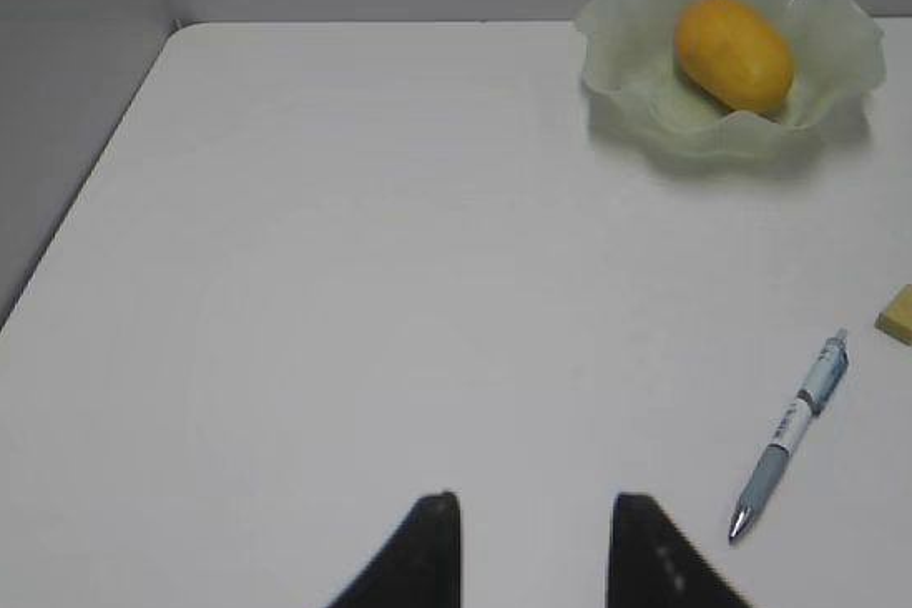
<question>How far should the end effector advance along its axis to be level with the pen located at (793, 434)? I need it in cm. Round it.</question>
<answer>26</answer>
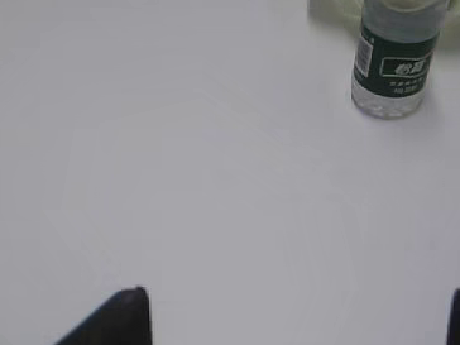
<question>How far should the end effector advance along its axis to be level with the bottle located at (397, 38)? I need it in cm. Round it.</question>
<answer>34</answer>
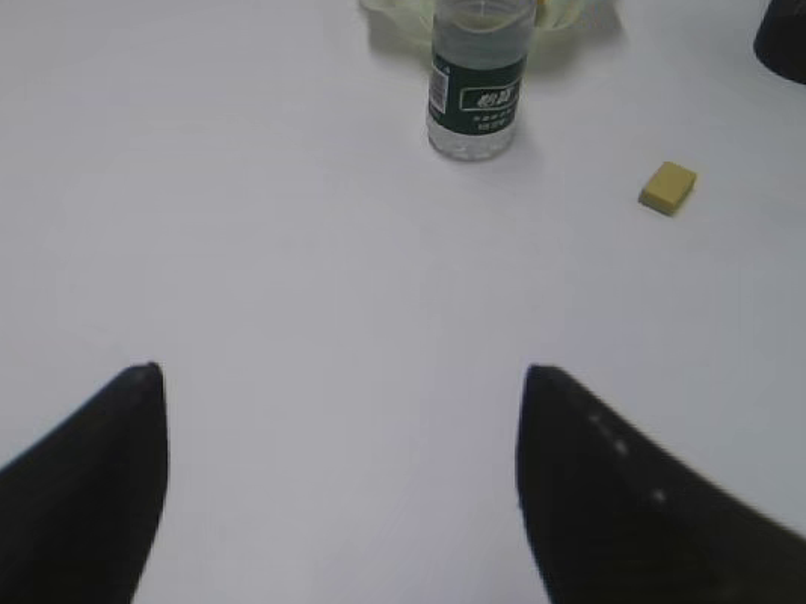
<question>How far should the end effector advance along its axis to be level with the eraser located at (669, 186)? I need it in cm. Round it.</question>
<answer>33</answer>
